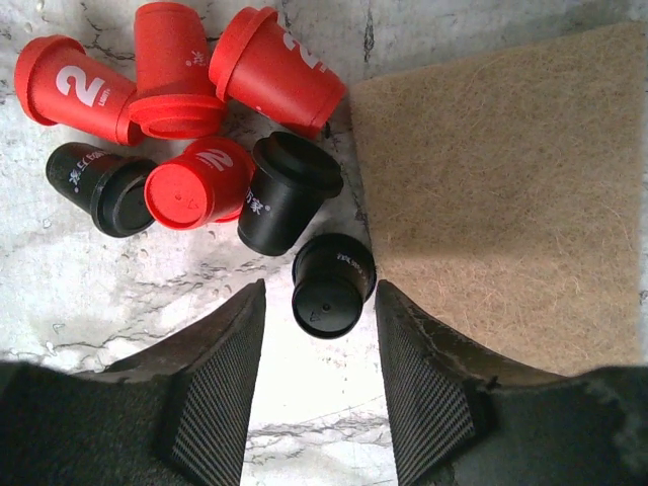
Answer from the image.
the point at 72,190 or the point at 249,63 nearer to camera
The point at 249,63

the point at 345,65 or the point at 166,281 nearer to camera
The point at 345,65

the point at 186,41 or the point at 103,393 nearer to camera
The point at 103,393

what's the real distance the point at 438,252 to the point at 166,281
Around 0.132 meters

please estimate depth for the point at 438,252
Around 0.163 meters

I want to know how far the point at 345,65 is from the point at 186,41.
Around 0.060 meters

